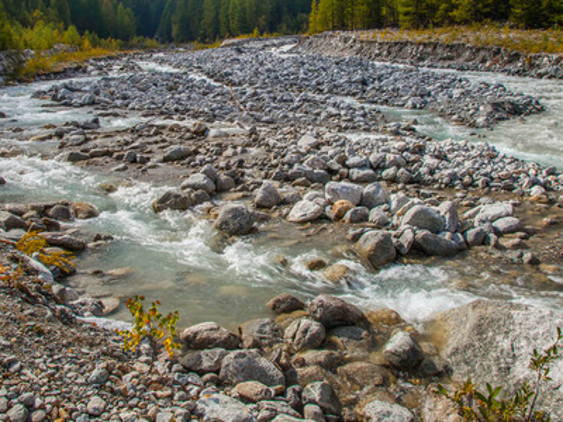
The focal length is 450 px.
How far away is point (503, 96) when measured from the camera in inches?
771

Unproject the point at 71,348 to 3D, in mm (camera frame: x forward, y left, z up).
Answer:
(4031, 1955, -1276)

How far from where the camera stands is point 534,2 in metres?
46.1

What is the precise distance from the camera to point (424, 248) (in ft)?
25.3

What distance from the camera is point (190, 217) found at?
888 centimetres

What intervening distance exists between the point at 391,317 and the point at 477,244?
3058 mm

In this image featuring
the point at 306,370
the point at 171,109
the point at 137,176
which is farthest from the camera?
the point at 171,109

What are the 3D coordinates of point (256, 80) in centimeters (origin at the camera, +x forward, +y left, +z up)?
(2620, 147, 755)

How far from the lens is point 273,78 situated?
89.4 ft

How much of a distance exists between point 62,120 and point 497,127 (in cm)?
1597

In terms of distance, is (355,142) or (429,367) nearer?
(429,367)

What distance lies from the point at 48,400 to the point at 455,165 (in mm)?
10625

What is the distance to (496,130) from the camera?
1565 cm

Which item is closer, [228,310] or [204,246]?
[228,310]

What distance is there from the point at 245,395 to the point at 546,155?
12.2 m

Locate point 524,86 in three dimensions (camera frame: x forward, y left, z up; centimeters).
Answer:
(2237, -1127, 583)

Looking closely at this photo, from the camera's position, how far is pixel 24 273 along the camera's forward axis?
17.7 feet

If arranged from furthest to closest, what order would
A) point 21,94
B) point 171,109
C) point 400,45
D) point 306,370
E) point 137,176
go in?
point 400,45 → point 21,94 → point 171,109 → point 137,176 → point 306,370

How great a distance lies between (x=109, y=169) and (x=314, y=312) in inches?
322

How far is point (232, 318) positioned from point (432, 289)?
294cm

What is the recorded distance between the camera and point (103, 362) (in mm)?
3989

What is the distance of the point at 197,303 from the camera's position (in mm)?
6008

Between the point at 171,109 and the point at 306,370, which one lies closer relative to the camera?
the point at 306,370
